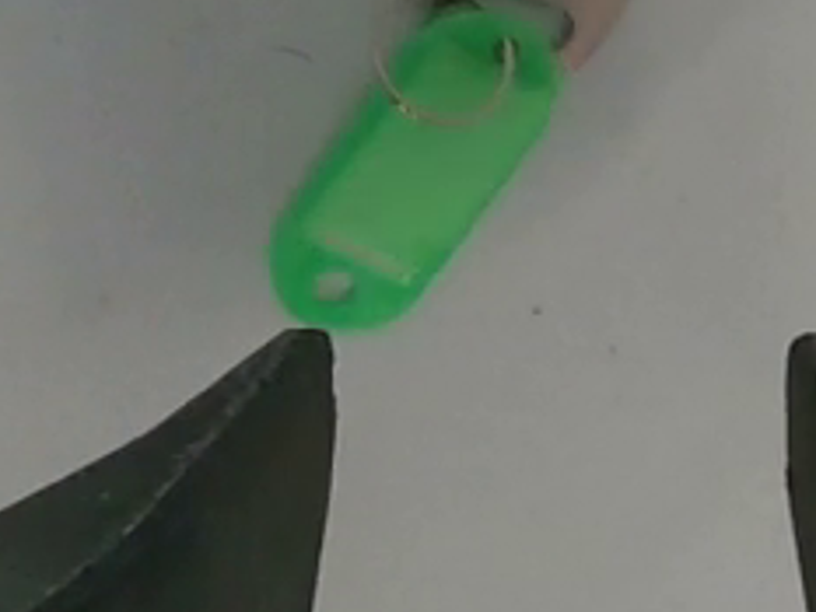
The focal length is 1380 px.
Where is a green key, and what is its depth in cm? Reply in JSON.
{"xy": [436, 138], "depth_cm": 17.2}
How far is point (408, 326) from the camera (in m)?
0.188
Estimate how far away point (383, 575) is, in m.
0.207
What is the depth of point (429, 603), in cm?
21.1
